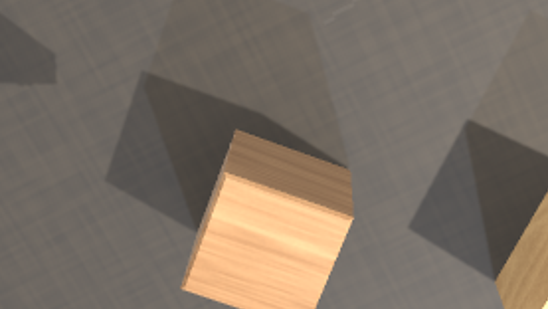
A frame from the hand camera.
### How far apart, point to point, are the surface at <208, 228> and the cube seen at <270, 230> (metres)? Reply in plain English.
Measured in 3D, the distance from the surface at <208, 228> to the cube seen at <270, 230> is 0.011m.

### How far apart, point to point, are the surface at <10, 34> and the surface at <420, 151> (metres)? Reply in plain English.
Measured in 3D, the distance from the surface at <10, 34> to the surface at <420, 151> is 0.082m.

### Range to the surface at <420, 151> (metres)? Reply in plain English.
The surface at <420, 151> has a depth from the camera of 0.186m.

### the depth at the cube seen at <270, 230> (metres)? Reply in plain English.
The distance between the lens and the cube seen at <270, 230> is 0.167m.

